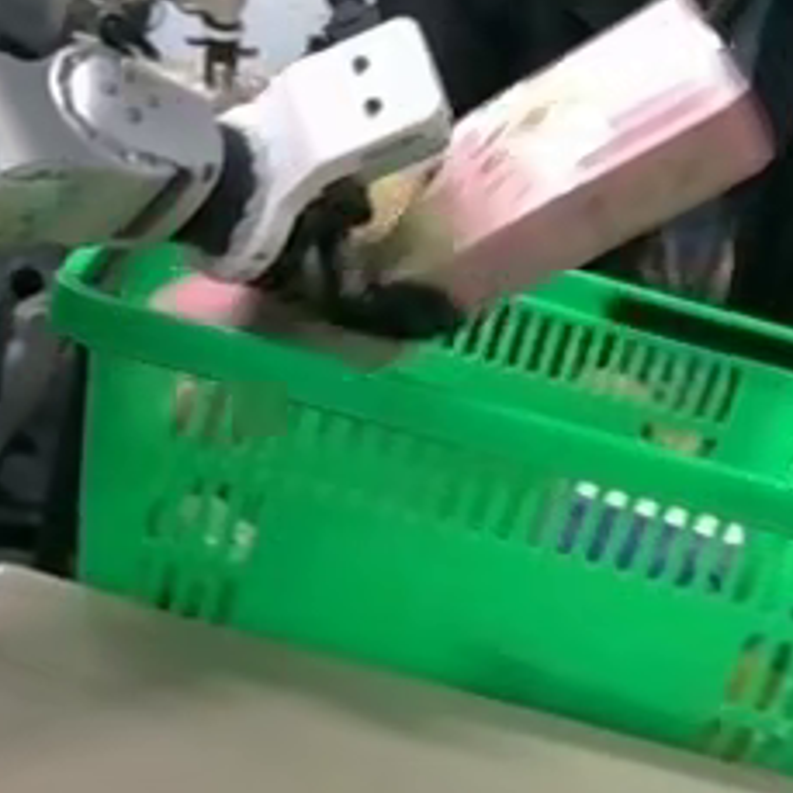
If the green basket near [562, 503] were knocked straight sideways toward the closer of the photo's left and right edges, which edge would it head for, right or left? right
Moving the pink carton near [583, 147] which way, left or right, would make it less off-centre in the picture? left
